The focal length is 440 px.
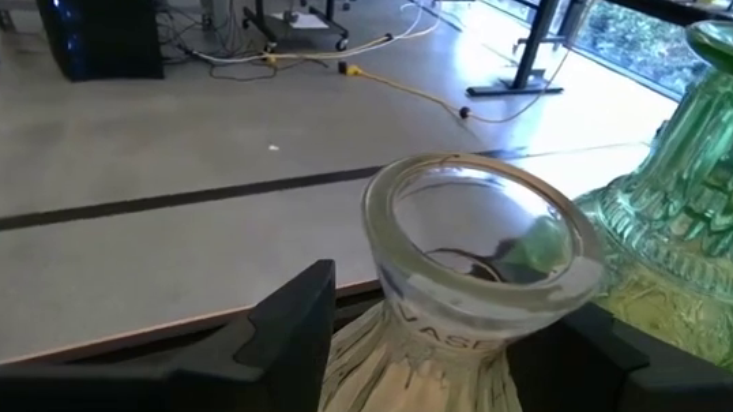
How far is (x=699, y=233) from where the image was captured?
10.7 cm

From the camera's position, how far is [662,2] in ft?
5.46

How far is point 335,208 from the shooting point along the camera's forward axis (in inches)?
66.36

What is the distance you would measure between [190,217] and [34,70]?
149.8 cm

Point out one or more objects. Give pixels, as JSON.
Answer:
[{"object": "clear ribbed glass bud vase", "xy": [476, 272]}]

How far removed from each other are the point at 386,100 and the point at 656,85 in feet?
6.52

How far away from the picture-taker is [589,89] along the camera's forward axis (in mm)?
3154

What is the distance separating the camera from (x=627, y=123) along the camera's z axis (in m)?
2.73

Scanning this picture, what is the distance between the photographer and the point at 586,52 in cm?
343.9

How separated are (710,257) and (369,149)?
197.3cm

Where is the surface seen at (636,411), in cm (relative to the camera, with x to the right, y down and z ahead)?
(3.5, 2.6, 5.6)

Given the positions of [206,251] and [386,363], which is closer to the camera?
[386,363]

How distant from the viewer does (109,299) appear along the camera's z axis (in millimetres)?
1240

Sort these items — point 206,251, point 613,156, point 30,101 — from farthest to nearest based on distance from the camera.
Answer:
point 613,156 → point 30,101 → point 206,251

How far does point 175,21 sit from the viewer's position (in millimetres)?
2984

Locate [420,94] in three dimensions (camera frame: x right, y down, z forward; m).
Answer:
(0.323, -0.666, 2.636)

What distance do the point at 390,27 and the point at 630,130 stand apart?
76.72 inches

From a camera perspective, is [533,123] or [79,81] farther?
[533,123]
